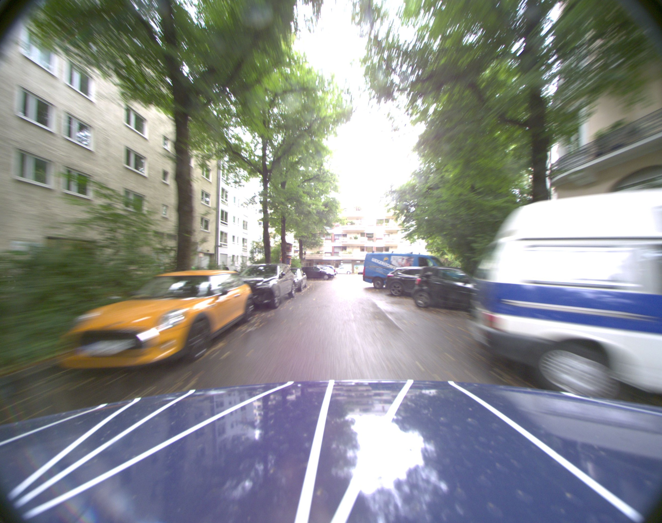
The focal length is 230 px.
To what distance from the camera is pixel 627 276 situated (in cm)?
239

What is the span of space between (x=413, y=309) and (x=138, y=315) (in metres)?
7.86

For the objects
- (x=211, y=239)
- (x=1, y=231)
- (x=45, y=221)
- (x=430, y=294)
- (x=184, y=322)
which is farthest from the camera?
(x=211, y=239)

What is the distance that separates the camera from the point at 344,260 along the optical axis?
47.6 m

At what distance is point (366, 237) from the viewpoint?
45.4 meters

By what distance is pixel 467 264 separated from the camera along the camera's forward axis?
13.8 metres

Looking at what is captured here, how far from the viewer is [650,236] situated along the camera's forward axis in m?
2.39

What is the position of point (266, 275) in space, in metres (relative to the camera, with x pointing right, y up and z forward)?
(-3.09, -0.53, 10.95)

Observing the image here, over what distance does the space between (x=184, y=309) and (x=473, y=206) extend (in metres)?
15.4

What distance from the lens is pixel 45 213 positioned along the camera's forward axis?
36.3 feet

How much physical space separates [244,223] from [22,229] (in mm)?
24019

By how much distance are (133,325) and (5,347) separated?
1.92 metres

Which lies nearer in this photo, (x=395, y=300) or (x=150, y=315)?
(x=150, y=315)

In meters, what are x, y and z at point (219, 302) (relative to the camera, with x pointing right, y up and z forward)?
(-2.21, -0.74, 4.53)

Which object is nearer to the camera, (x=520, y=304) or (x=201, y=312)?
(x=520, y=304)

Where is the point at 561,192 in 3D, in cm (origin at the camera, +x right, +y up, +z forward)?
(1333, 418, 1352)

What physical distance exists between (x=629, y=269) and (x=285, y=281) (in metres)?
8.96

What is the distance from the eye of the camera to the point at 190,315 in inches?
150

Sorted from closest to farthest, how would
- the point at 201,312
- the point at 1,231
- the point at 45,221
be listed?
the point at 201,312, the point at 1,231, the point at 45,221

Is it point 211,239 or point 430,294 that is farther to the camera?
point 211,239

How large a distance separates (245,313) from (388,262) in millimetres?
10049

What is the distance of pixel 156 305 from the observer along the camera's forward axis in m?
4.16

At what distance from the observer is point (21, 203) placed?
33.5 feet
